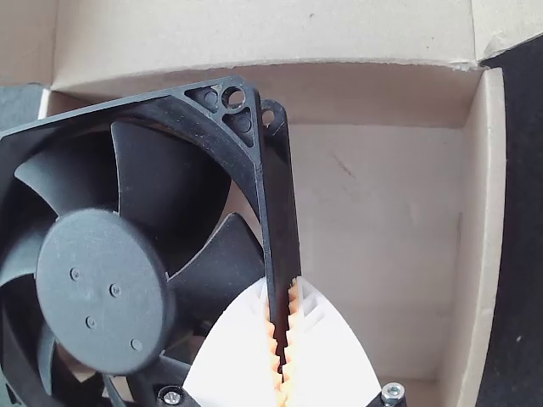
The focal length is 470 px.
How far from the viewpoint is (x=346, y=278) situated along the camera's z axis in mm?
225

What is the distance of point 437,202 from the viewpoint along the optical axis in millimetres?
210

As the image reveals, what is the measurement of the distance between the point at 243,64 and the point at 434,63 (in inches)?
2.34

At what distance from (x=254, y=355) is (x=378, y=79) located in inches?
3.71

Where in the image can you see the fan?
(128,264)

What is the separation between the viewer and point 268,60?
138mm

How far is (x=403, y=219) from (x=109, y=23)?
0.519ft

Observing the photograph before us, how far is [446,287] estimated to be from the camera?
20.9 cm

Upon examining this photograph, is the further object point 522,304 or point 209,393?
point 522,304

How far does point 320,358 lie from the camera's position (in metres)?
0.111

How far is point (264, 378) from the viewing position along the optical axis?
104mm

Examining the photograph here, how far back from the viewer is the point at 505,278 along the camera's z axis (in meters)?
0.193

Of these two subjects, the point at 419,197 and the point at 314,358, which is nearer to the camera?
the point at 314,358

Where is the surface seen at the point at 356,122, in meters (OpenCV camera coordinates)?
(0.038, -0.044, 0.219)

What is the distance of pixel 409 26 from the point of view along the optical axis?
0.122m

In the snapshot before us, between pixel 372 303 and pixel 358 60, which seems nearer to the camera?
pixel 358 60

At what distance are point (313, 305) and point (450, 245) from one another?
105mm

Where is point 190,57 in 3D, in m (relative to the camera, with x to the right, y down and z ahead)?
(-0.029, -0.052, 0.146)
